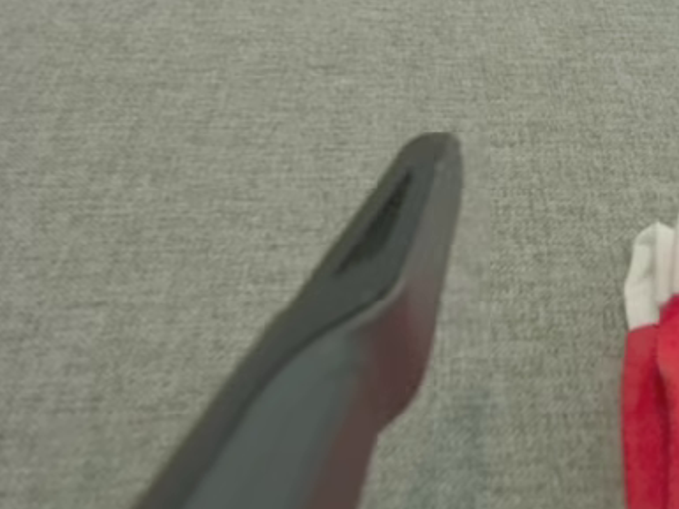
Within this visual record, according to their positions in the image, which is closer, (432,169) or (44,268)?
(432,169)

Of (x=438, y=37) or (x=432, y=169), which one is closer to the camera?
(x=432, y=169)

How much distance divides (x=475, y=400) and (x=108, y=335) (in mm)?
61

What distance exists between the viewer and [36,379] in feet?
0.513

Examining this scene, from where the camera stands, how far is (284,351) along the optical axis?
8.0 cm

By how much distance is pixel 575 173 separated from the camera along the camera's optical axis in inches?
6.83

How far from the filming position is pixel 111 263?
17.0 centimetres

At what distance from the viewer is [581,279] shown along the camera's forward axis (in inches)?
6.16

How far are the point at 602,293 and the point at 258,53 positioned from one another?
100 millimetres

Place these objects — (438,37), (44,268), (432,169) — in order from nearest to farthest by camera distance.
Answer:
(432,169)
(44,268)
(438,37)

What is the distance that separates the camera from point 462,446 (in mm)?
140

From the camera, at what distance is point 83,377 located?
0.511 feet

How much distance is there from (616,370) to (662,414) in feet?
0.053

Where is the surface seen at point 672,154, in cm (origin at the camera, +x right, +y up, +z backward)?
(7.0, 2.0, -17.5)

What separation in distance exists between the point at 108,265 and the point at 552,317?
0.078 m

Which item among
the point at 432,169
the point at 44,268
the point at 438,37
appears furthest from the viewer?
the point at 438,37

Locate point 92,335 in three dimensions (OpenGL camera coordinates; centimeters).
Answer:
(-3.8, -1.2, -16.1)

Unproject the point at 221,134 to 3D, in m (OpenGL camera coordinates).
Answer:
(-0.023, 0.025, -0.189)

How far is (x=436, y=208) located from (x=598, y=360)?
0.065 metres

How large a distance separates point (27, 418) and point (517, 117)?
10.4 cm

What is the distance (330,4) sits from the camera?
22.1 cm

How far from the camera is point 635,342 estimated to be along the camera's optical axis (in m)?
0.141
